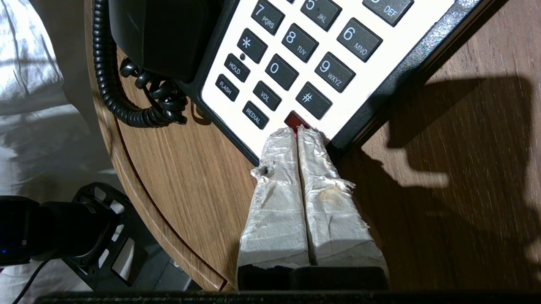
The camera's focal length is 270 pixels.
[request] depth of the red button @ [296, 120]
A) 0.035 m
B) 0.066 m
C) 0.124 m
[reply] C)
[request] Farther one, the surface at [63, 98] or the surface at [281, 270]?
A) the surface at [281, 270]
B) the surface at [63, 98]
[reply] B)
[request] Tell me by how much the surface at [178, 261] is farther from the camera than the surface at [404, 163].
A) 0.087 m
B) 0.042 m
C) 0.371 m
D) 0.180 m
[reply] A)
[request] What's the camera's distance to the surface at [297, 22]?
A) 0.110 m
B) 0.060 m
[reply] A)
[request] What is the distance between the surface at [281, 270] and the red button @ [296, 120], measured point to point?
A) 0.073 m
B) 0.302 m
C) 0.148 m
[reply] A)
